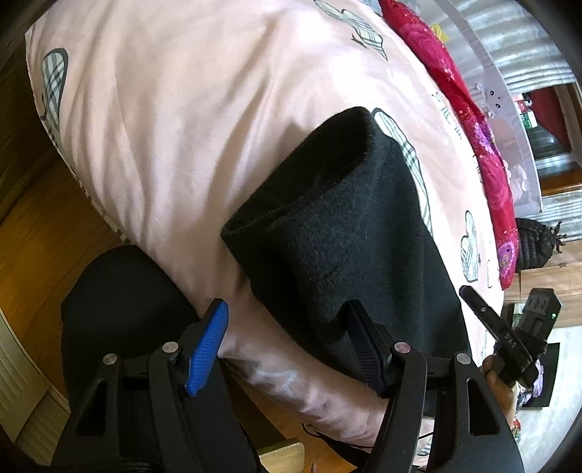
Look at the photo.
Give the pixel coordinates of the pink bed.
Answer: 182,109
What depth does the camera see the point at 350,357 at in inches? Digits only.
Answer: 5.3
